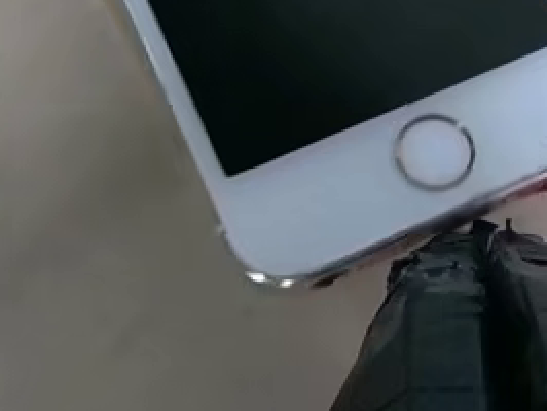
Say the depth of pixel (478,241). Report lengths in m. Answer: 0.094
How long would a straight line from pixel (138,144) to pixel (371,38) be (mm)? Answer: 34
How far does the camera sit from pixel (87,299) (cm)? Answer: 10.9
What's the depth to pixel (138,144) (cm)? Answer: 11.4
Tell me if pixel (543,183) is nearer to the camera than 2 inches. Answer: no
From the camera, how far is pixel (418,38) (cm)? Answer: 10.6
